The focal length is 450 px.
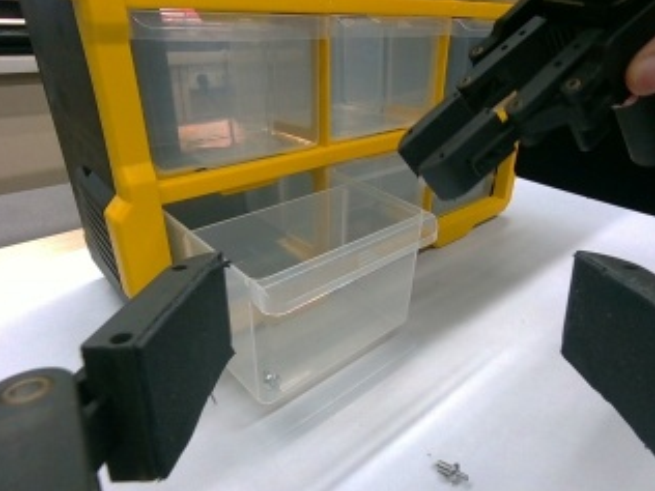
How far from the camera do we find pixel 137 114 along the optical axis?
228 mm

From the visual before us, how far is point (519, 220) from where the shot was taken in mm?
506

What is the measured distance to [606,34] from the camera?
168 millimetres

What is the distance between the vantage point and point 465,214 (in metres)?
0.450

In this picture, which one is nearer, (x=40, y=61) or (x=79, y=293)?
(x=40, y=61)

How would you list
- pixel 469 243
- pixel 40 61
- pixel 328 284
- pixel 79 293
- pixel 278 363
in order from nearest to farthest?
pixel 328 284, pixel 278 363, pixel 40 61, pixel 79 293, pixel 469 243

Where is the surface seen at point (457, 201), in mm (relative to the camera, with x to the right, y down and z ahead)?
(128, -43, 437)

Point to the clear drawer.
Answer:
[322, 293]

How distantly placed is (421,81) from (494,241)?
7.53 inches

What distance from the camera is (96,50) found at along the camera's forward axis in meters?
0.210

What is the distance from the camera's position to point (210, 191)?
26.3 cm

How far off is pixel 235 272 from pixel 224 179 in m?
0.084

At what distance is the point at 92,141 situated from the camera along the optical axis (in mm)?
286

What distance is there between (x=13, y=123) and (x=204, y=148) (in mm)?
779

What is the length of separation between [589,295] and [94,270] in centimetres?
40.4

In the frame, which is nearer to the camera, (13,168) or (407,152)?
(407,152)

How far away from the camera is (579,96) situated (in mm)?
162

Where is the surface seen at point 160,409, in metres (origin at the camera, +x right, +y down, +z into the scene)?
(-0.026, 0.025, 0.072)
